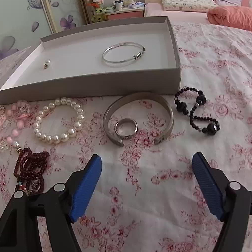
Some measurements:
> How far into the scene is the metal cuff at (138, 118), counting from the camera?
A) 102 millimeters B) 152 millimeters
B)
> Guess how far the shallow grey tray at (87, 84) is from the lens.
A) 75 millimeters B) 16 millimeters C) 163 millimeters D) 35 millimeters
C)
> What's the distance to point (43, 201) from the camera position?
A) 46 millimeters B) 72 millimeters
B)
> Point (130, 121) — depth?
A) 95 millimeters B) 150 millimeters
B)
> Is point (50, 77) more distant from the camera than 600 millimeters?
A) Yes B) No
B)
